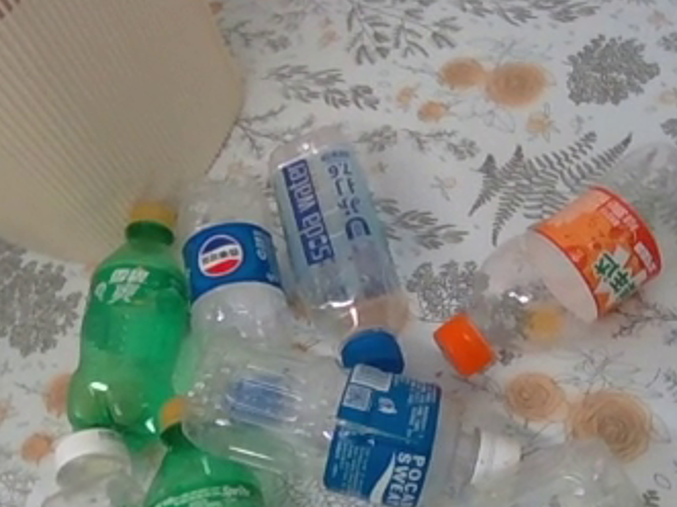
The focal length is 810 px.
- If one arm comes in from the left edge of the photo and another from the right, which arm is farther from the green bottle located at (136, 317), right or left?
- right
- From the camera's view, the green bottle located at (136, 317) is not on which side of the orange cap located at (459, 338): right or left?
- right
